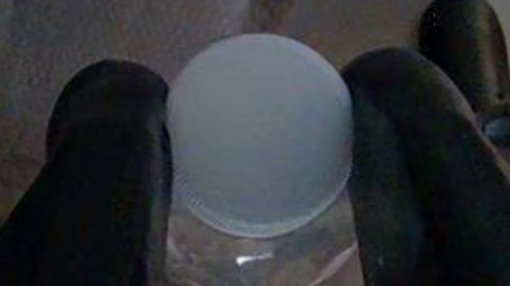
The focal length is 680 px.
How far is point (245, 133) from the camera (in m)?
0.096
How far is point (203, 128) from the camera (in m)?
0.097
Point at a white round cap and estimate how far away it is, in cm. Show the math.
Pixel: (259, 107)
Endpoints: (259, 35), (259, 236)
Apparent size = 236 − 35 = 201 px
Actual size ≈ 3.0 cm
Depth = focal length × actual size ÷ apparent size = 680 × 3.0 ÷ 201 = 10.1 cm
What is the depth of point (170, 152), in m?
0.095
